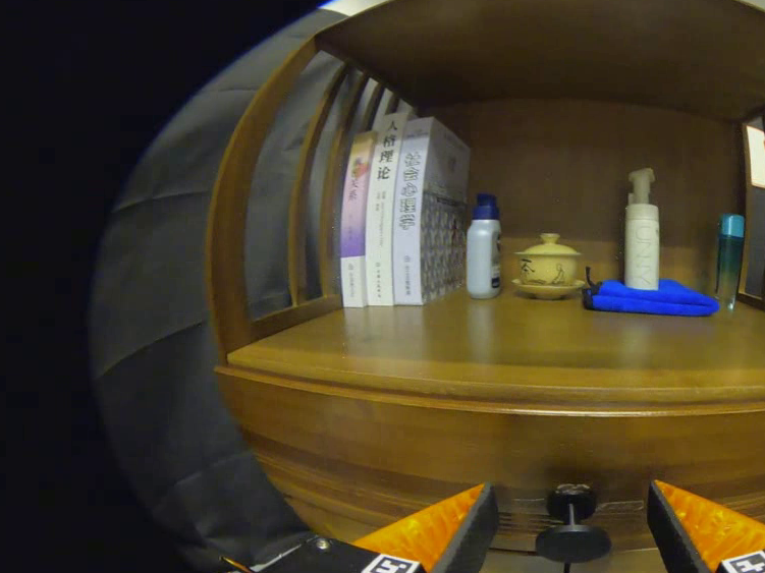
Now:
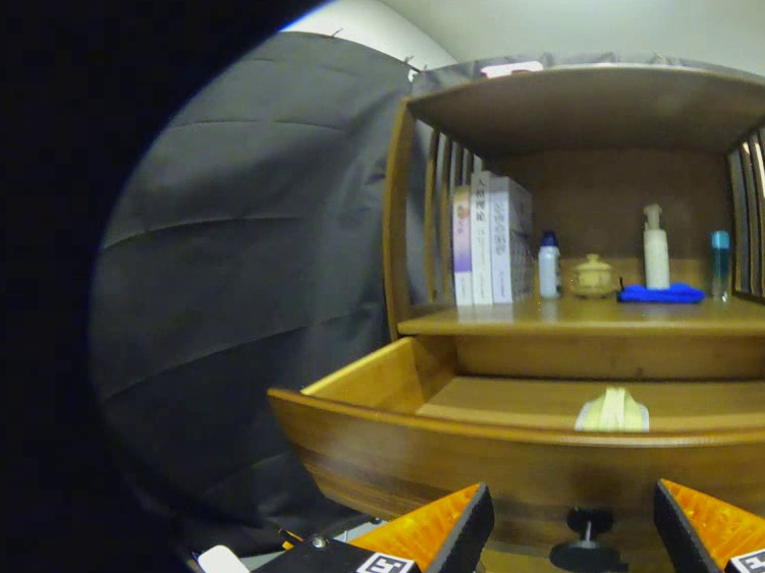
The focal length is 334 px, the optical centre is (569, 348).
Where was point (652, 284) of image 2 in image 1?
[634, 281]
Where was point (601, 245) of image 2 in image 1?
[563, 223]
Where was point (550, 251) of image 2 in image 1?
[486, 226]
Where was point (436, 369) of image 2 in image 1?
hidden
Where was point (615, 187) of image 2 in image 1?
[589, 146]
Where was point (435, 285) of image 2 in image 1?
[306, 278]
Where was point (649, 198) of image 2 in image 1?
[636, 164]
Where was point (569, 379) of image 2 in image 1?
hidden
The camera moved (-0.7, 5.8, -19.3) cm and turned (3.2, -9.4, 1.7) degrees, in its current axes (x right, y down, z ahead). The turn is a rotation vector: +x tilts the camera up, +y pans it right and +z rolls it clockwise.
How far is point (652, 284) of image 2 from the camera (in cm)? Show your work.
Match in image 1: (634, 281)
Lens distortion: too large to triangulate
Estimated depth ~ 57.7 cm
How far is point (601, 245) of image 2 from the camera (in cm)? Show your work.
Match in image 1: (563, 223)
Lens distortion: too large to triangulate
Estimated depth ~ 65.4 cm
